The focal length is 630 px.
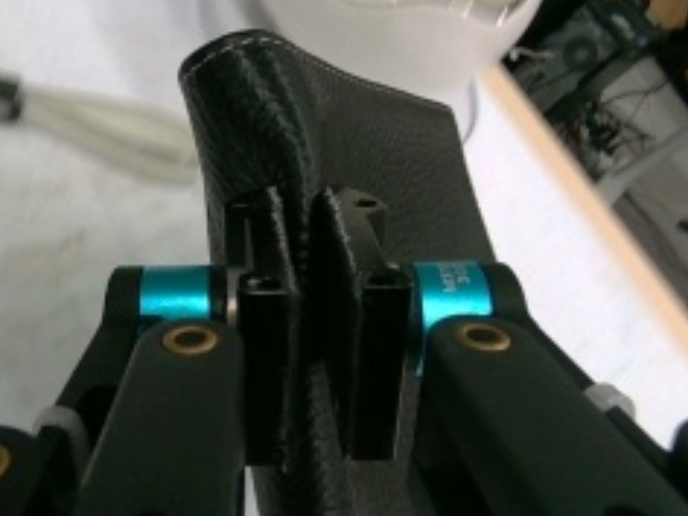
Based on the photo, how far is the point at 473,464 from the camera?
6.8 cm

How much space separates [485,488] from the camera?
0.215 ft

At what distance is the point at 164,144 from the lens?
25.2 centimetres

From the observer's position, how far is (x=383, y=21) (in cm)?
25.3

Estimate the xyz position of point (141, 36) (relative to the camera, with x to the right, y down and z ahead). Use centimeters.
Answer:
(-9.1, -10.0, 27.7)

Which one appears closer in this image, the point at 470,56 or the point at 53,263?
the point at 53,263

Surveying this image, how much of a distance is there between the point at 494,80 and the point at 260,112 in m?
0.378

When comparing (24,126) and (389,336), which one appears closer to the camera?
(389,336)

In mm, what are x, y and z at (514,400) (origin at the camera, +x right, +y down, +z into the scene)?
(17, 15, 69)

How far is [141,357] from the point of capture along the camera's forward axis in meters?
0.071

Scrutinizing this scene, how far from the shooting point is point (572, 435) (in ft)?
0.210

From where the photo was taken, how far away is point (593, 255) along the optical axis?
389 millimetres

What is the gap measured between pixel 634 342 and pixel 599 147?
5.594 feet

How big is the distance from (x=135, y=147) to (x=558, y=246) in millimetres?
242

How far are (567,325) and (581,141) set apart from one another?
1692mm

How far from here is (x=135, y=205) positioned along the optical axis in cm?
23.0

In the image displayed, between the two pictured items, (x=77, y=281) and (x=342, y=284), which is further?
(x=77, y=281)
